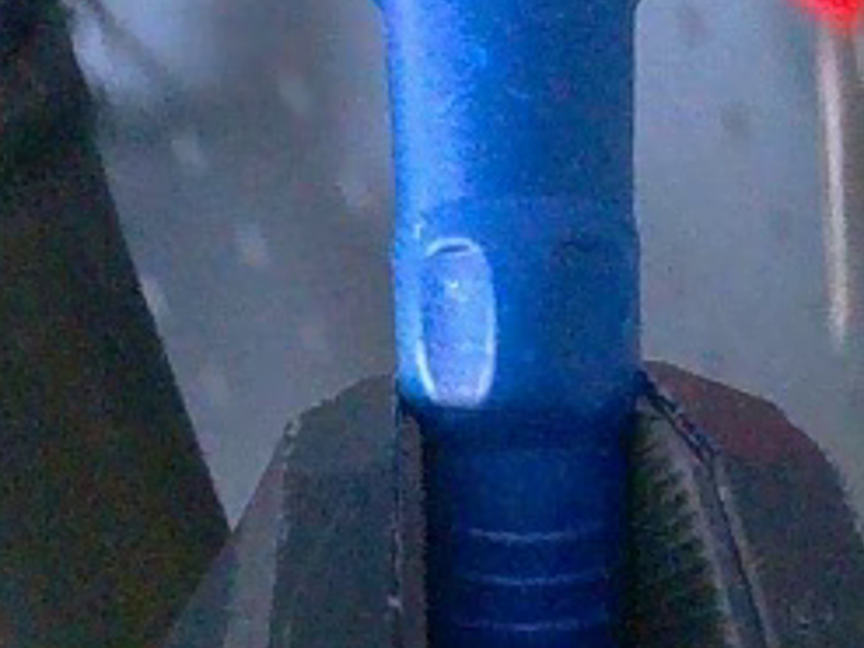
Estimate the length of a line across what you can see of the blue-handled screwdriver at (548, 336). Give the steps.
Real span ≈ 1.6 cm
Endpoints: (400, 336), (638, 336)
Span in pixels = 638 - 400 = 238 px
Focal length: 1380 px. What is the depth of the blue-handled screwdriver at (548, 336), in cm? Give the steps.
Distance = focal length · real span / span in pixels = 1380 · 1.6 / 238 = 9.3 cm
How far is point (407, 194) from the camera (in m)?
0.094
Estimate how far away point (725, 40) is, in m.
0.261
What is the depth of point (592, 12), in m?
0.094
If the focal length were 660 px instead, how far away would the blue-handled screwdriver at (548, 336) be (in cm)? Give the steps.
Distance = focal length · real span / span in pixels = 660 · 1.6 / 238 = 4.4 cm
